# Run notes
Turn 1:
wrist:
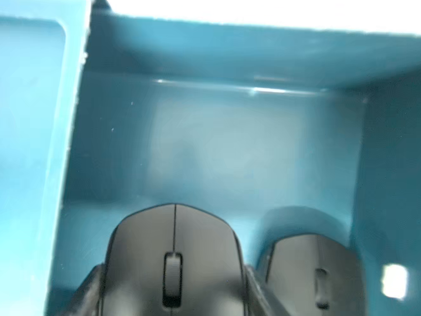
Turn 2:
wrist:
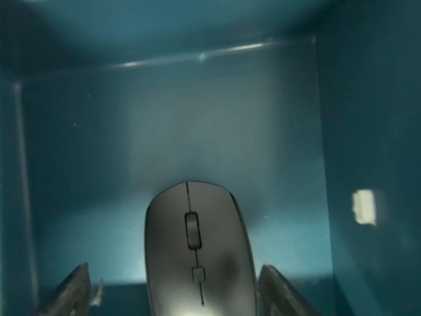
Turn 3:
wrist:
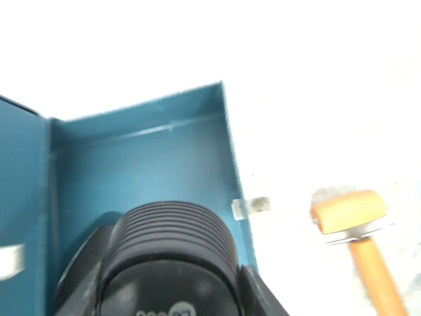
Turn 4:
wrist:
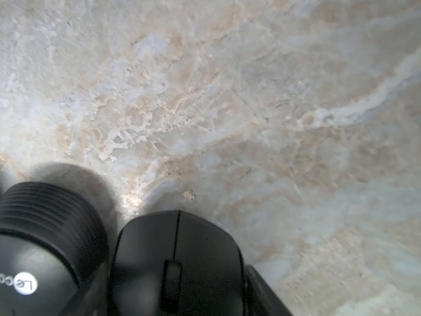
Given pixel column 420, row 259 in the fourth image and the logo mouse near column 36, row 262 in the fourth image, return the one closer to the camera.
the logo mouse near column 36, row 262 in the fourth image
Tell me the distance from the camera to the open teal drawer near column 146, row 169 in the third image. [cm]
21.9 cm
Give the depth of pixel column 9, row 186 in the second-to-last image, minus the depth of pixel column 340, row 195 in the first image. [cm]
-3.5 cm
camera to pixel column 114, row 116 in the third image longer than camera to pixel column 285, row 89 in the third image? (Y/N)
N
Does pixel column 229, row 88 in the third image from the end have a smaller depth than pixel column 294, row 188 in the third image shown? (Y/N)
Y
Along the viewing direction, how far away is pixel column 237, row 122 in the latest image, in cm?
9.8 cm
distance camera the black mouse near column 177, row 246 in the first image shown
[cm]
7.8 cm
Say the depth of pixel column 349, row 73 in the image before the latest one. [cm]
30.0 cm
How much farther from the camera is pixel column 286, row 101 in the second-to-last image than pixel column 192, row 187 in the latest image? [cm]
19.9 cm
